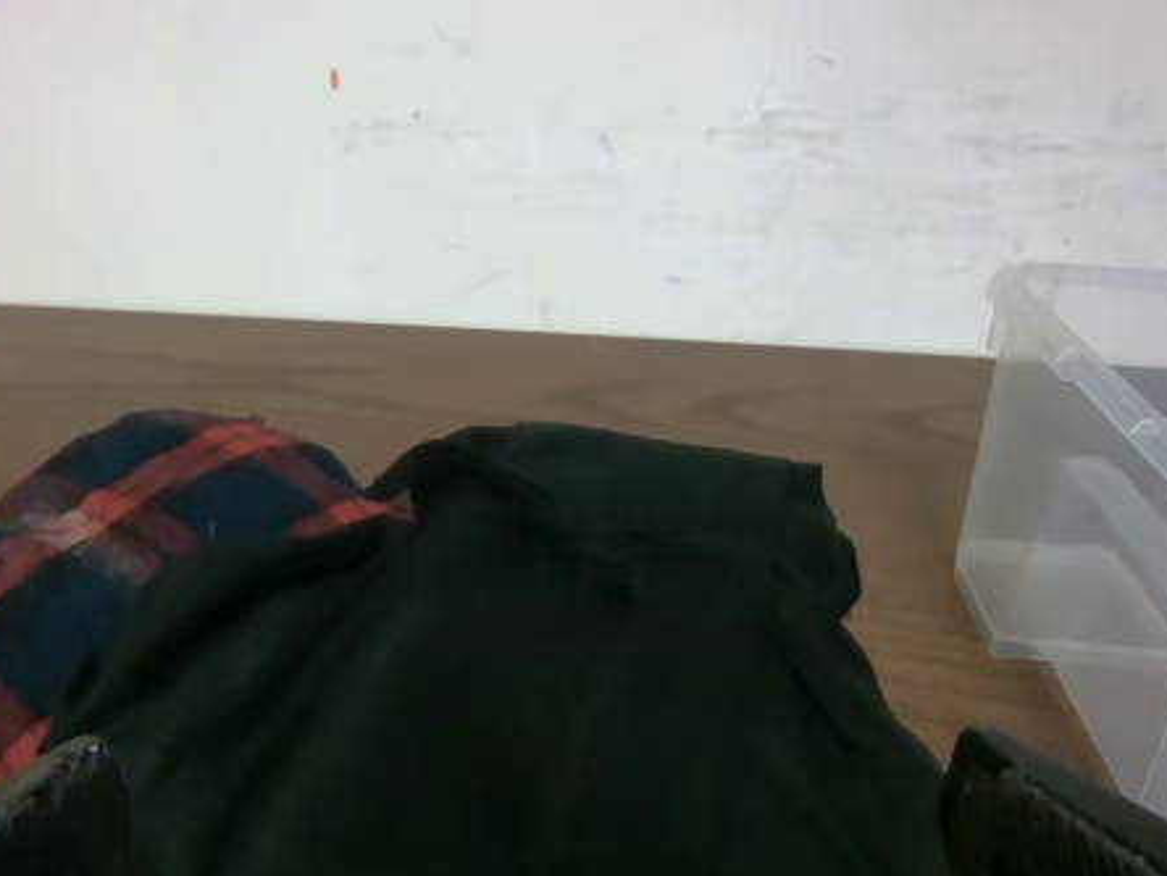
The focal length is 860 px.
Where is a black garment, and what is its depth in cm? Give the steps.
Location: (508, 727)
Edge pixels: (77, 685), (873, 685)
Span in pixels = 873 - 77 = 796 px
Actual span: about 25.4 cm
Depth = focal length * actual span / span in pixels = 860 * 25.4 / 796 = 27.4 cm
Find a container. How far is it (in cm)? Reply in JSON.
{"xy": [1157, 522], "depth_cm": 23.7}
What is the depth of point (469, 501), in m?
0.352
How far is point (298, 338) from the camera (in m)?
0.602
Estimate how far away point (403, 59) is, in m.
0.525
